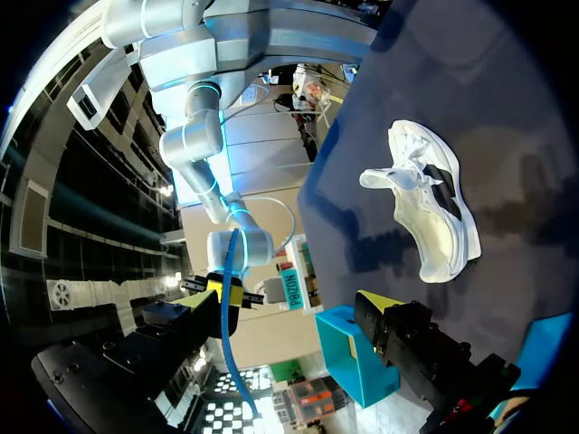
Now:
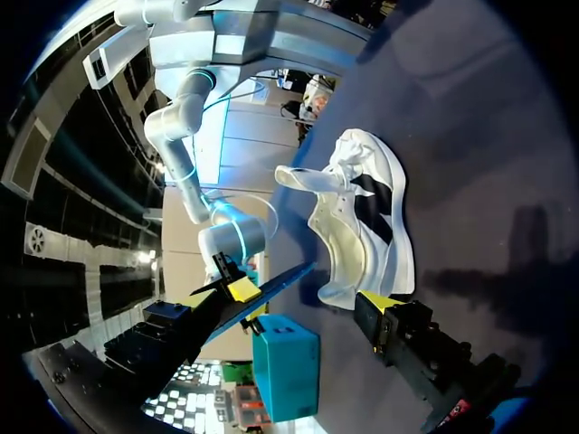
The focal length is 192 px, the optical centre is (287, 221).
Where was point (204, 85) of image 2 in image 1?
[213, 98]
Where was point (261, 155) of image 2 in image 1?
[269, 154]
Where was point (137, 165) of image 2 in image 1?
[142, 195]
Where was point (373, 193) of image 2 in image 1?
[441, 181]
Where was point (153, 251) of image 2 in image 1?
[178, 273]
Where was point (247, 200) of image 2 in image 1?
[265, 201]
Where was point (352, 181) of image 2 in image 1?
[424, 173]
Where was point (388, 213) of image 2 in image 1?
[454, 195]
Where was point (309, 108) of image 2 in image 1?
[303, 98]
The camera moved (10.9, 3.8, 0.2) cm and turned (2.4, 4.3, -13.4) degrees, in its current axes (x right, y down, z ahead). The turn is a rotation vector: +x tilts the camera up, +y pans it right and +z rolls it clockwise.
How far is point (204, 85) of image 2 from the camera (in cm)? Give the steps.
Same point in image 1: (213, 98)
Lens distortion: too large to triangulate
Depth by eye ~ 50.0 cm
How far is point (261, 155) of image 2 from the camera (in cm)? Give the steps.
Same point in image 1: (269, 154)
Lens distortion: small
Corrected for the turn = (269, 154) rotated by (-2.4, -4.3, 13.4) degrees = (270, 158)
Disparity in x = 270 - 261 = 9 px, too small to triangulate
Depth by eye ~ 250.1 cm
